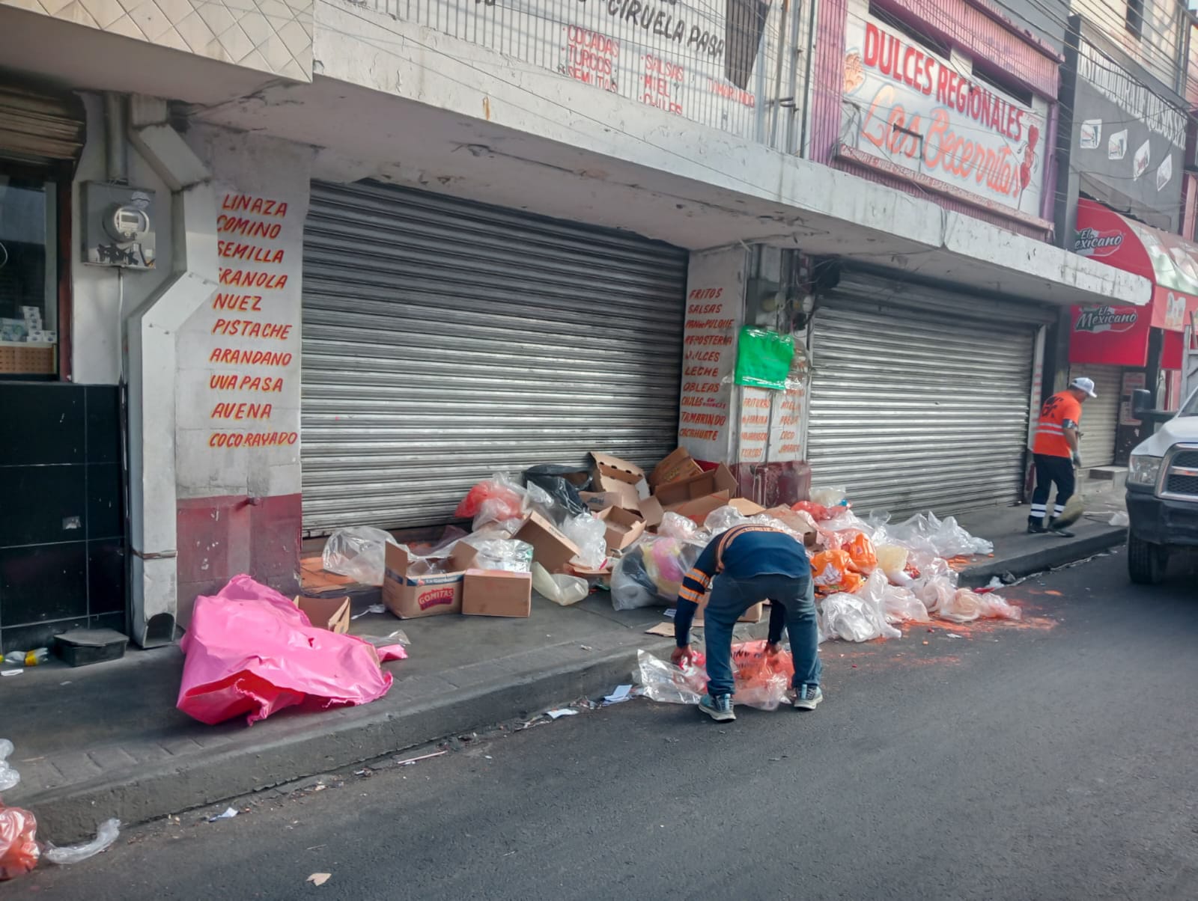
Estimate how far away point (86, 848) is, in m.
3.30
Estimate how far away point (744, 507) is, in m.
8.05
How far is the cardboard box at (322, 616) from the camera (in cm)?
530.9
